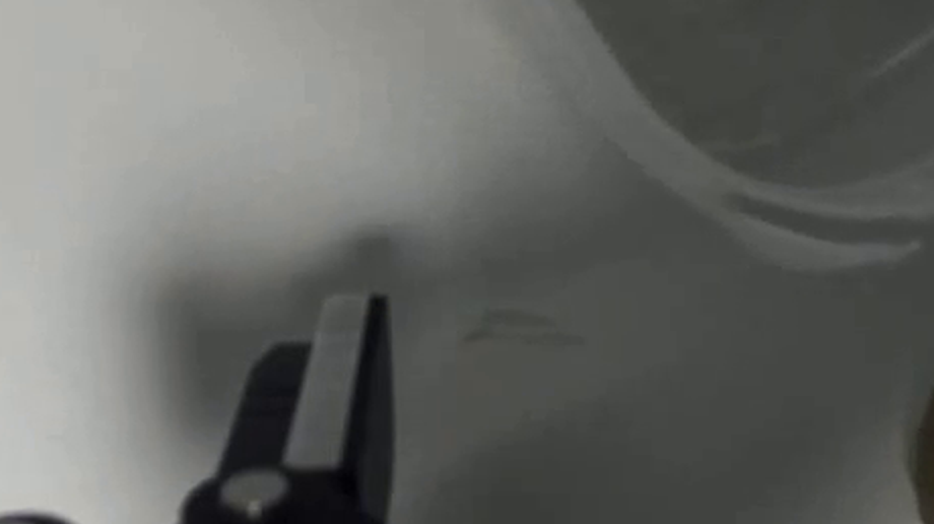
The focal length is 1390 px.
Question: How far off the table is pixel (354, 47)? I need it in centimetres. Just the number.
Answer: 0.0

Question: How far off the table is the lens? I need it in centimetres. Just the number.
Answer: 17.3

